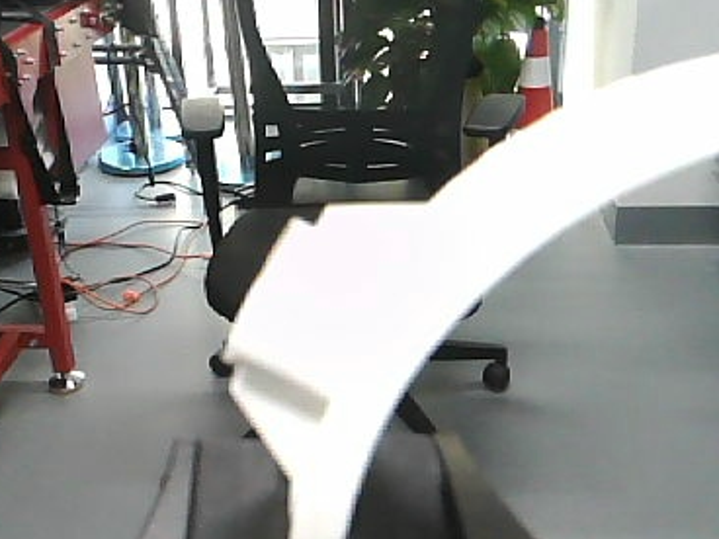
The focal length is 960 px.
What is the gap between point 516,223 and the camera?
0.093 metres

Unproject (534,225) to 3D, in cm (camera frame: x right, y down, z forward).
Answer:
(1.7, -0.4, 9.3)

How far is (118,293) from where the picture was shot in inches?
97.53

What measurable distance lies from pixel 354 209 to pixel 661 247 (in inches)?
101.92

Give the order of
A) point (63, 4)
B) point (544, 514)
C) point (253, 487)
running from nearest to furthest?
point (253, 487) < point (544, 514) < point (63, 4)

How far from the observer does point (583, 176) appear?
94 mm

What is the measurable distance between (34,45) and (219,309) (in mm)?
691

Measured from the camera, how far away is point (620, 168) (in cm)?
9.3

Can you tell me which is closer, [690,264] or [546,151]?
[546,151]

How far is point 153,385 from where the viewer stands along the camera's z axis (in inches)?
82.63

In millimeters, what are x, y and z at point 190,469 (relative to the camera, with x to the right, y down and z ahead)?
(-17, 20, 95)

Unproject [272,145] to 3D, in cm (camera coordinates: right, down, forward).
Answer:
(-17.7, -25.2, 194.5)

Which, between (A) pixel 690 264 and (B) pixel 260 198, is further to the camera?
(A) pixel 690 264

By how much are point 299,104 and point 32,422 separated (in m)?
0.865

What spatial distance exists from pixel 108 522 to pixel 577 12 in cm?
216.0

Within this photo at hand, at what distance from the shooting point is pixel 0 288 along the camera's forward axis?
246.9 cm

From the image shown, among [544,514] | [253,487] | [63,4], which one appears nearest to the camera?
[253,487]

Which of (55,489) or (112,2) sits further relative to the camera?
(112,2)

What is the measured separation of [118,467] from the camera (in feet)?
6.085

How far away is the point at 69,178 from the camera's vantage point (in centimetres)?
197.1

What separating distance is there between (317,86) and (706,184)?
113.1 centimetres

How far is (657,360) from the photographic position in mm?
2107

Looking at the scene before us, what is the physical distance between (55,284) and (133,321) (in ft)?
1.222
